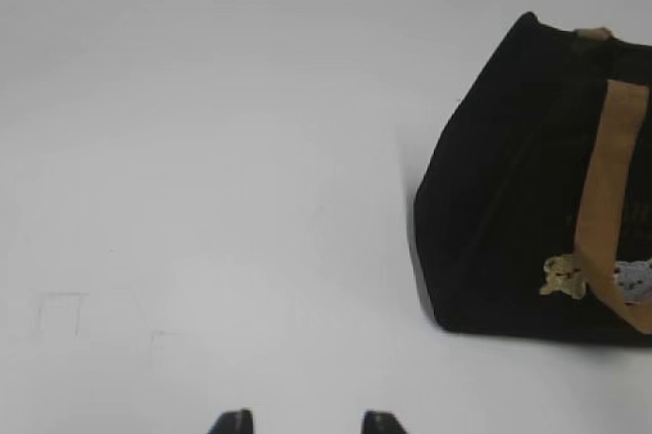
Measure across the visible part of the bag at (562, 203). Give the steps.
Actual size ≈ 19.0 cm
Opposite edges: (556, 338), (571, 33)
Size in the image = √((571 − 556)² + (338 − 33)²) = 305 px
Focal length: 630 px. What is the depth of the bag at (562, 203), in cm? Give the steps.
Depth = focal length × actual size ÷ size in the image = 630 × 19.0 ÷ 305 = 39.2 cm
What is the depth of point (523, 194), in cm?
36.3
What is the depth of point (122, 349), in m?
0.379
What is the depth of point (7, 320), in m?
0.383
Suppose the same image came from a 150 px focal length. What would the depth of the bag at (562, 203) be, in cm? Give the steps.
Depth = focal length × actual size ÷ size in the image = 150 × 19.0 ÷ 305 = 9.3 cm
